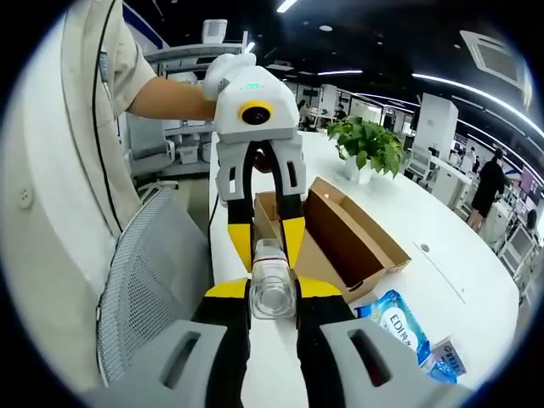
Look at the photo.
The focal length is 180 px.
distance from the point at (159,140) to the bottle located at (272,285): 225 centimeters
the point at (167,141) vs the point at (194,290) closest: the point at (194,290)
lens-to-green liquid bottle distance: not in this picture
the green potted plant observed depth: 63 centimeters
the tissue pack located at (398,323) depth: 19 centimeters
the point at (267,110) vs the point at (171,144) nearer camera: the point at (267,110)
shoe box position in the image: (348,234)
